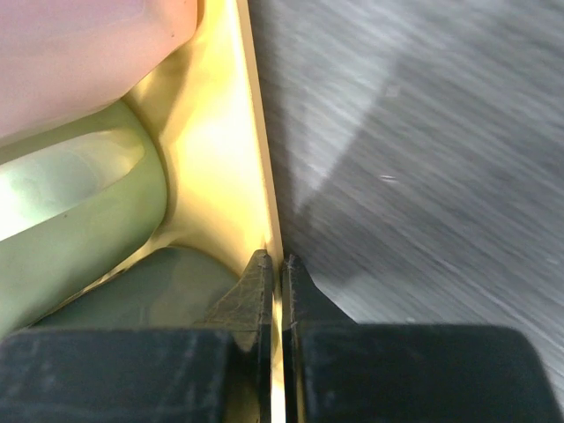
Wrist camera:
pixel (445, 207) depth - 10.6 cm.
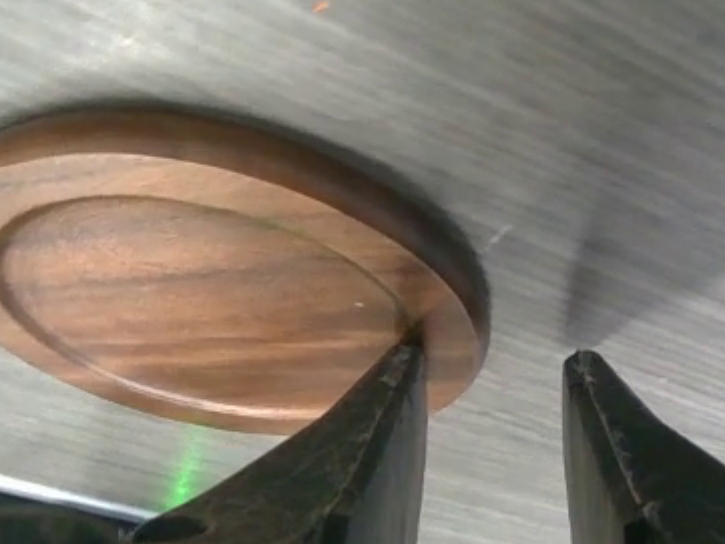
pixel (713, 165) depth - 10.6 cm.
